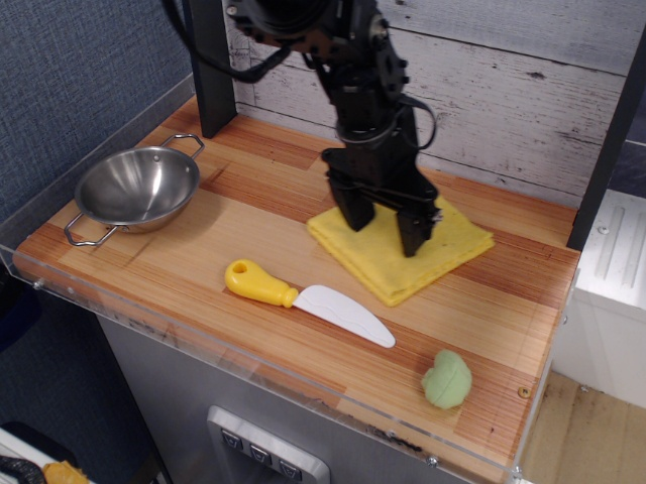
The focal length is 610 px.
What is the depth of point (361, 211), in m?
0.491
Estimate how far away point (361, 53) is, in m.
0.350
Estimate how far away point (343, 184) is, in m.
0.464
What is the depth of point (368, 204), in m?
0.495
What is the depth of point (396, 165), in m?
0.430
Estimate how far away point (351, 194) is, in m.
0.472
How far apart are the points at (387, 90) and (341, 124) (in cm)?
4.1
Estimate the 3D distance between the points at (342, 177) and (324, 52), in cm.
13.2
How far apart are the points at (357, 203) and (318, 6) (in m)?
0.212
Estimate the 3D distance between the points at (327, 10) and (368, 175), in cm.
15.7
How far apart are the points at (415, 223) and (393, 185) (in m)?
0.031
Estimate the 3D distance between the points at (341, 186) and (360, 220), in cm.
4.3
